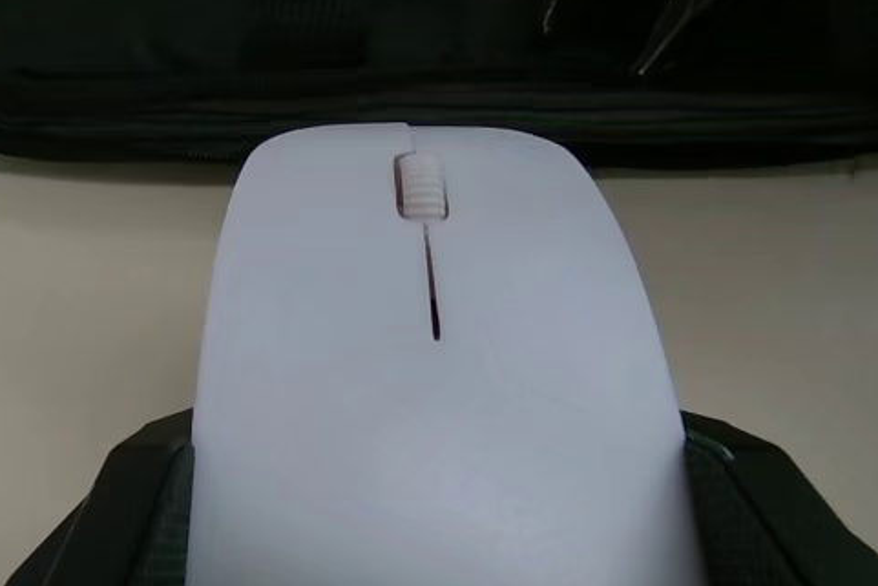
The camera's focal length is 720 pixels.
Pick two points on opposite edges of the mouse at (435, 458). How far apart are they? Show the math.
Real size ≈ 5.3 cm
Edge pixels: (196, 458), (681, 458)
Size in pixels = 681 - 196 = 485 px
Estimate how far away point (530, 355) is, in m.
0.084
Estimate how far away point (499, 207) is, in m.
0.098
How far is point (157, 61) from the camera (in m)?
0.207
